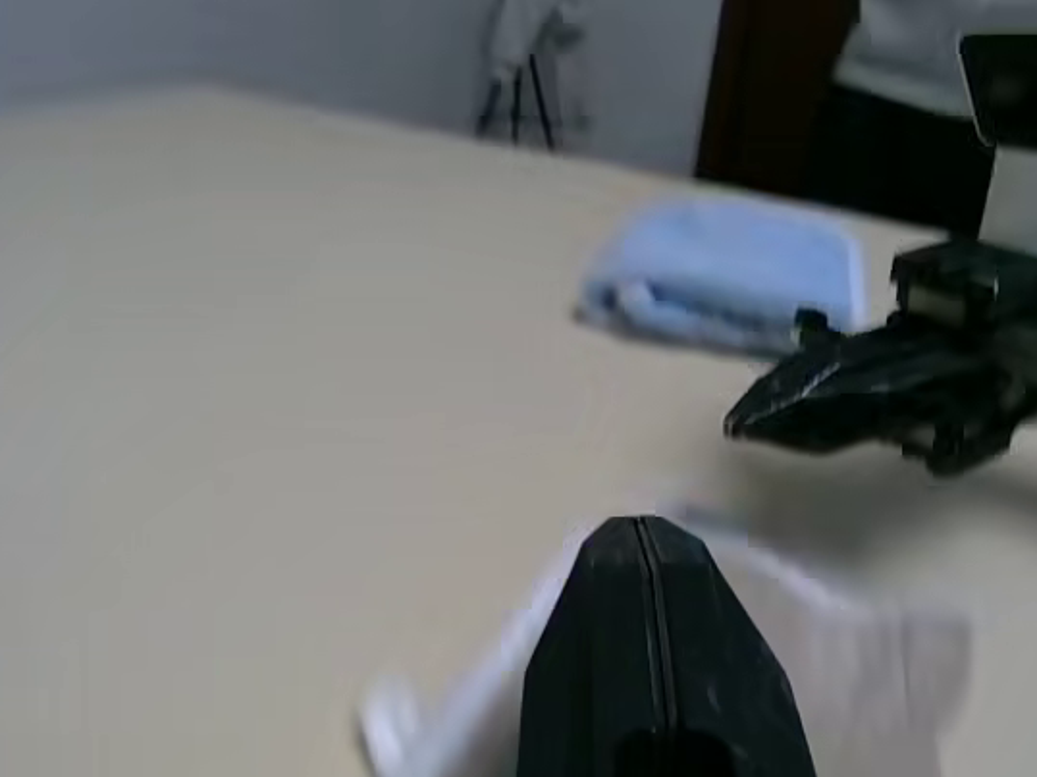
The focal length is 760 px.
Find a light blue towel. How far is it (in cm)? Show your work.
Position in the image: (710, 272)
Endpoints: (599, 253), (862, 295)
Size in the image = √((862 − 599)² + (295 − 253)²) = 266 px
Physical size ≈ 14.0 cm
Distance = focal length × physical size / size in the image = 760 × 14.0 / 266 = 40.0 cm
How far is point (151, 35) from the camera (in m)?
0.821
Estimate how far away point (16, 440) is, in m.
0.301
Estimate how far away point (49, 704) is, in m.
0.209
